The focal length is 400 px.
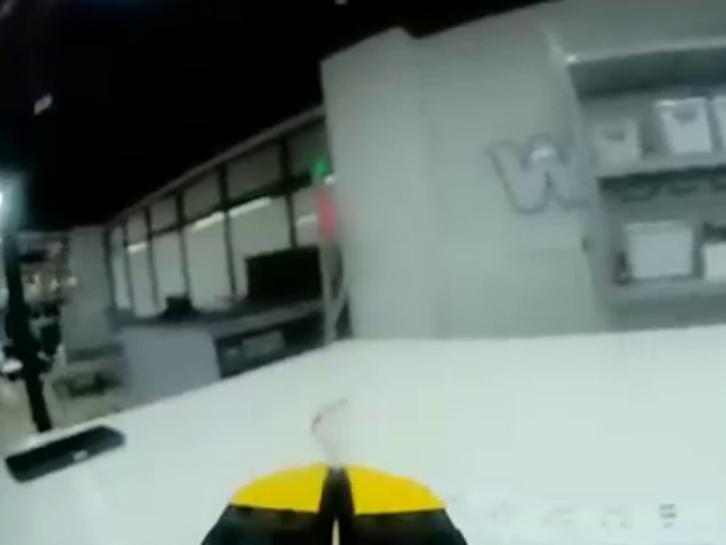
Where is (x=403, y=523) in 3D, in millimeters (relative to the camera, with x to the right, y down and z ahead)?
(10, 54, 74)

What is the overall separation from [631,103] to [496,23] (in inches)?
41.54

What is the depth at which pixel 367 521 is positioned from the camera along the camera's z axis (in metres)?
0.075

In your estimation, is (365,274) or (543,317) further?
(365,274)

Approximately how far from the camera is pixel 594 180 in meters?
1.577

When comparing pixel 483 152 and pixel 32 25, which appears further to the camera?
pixel 483 152

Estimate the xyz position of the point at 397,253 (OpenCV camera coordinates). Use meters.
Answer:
(0.228, -0.122, 2.604)

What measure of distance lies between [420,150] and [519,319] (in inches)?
66.22

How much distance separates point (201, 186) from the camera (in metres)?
4.345

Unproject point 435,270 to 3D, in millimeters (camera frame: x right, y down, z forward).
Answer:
(459, -13, 2505)

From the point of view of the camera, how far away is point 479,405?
47.7 centimetres

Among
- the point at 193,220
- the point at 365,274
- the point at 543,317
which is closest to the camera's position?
the point at 543,317

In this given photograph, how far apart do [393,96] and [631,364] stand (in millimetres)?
2424

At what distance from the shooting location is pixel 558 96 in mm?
2113

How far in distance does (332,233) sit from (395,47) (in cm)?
140.7

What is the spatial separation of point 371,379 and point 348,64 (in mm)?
2621

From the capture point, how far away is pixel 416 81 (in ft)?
8.104

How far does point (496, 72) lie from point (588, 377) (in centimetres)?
237.6

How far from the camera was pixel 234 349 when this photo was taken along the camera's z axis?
2067 mm

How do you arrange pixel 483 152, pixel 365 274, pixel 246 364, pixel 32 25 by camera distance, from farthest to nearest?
1. pixel 365 274
2. pixel 483 152
3. pixel 246 364
4. pixel 32 25

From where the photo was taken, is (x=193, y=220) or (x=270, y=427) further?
(x=193, y=220)

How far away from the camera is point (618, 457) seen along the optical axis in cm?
27.3

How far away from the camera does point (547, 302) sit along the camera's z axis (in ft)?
3.366
